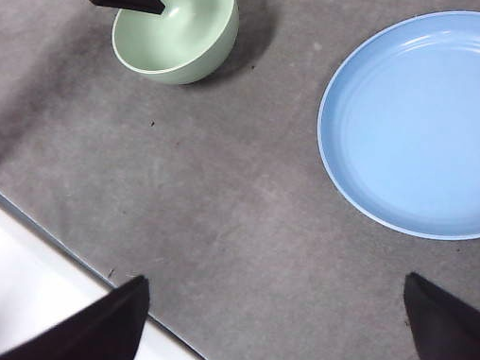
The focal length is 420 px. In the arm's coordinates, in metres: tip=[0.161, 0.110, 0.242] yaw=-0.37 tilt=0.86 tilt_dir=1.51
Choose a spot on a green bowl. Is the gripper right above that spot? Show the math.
Green bowl: at (176, 47)
Spot straight below the gripper: (376, 349)
Error right in the image ~ -0.187 m
Error up in the image ~ 0.317 m
Image right, in the arm's axes = (cos(yaw), sin(yaw)) = (cos(-0.37), sin(-0.37)) = (0.932, -0.362)
Image up, in the arm's axes = (-sin(yaw), cos(yaw)) = (0.362, 0.932)
Move = error right * image right + error up * image up = -0.187 * (0.932, -0.362) + 0.317 * (0.362, 0.932) = (-0.060, 0.363) m
Goal = tip + move = (0.161, 0.110) + (-0.060, 0.363) = (0.101, 0.473) m
Distance to move = sqrt((-0.060)**2 + 0.363**2) = 0.368 m
Lined up (within 0.02 m)? 0.368 >= 0.02, so no
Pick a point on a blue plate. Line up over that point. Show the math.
Blue plate: at (444, 132)
Spot straight below the gripper: (376, 349)
Error right in the image ~ 0.073 m
Error up in the image ~ 0.167 m
Image right, in the arm's axes = (cos(yaw), sin(yaw)) = (cos(-0.37), sin(-0.37)) = (0.932, -0.362)
Image up, in the arm's axes = (-sin(yaw), cos(yaw)) = (0.362, 0.932)
Move = error right * image right + error up * image up = 0.073 * (0.932, -0.362) + 0.167 * (0.362, 0.932) = (0.128, 0.129) m
Goal = tip + move = (0.161, 0.110) + (0.128, 0.129) = (0.289, 0.239) m
Distance to move = sqrt(0.128**2 + 0.129**2) = 0.182 m
Lined up before the move (within 0.02 m)? 0.182 >= 0.02, so no
